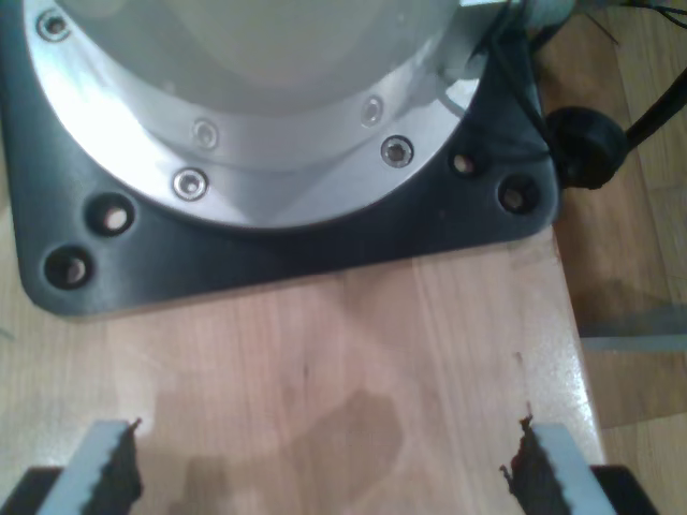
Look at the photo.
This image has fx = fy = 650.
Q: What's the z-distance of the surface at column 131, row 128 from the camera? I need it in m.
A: I'd say 0.128 m.
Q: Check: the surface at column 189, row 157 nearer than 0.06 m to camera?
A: Nope.
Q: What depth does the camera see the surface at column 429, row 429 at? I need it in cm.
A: The depth is 18.0 cm.
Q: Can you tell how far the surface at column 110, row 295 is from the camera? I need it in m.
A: Maybe 0.170 m.
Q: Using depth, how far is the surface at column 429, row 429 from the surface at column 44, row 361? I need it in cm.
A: The distance is about 10.4 cm.
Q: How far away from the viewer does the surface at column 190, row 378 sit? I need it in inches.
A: The depth is 6.9 in.
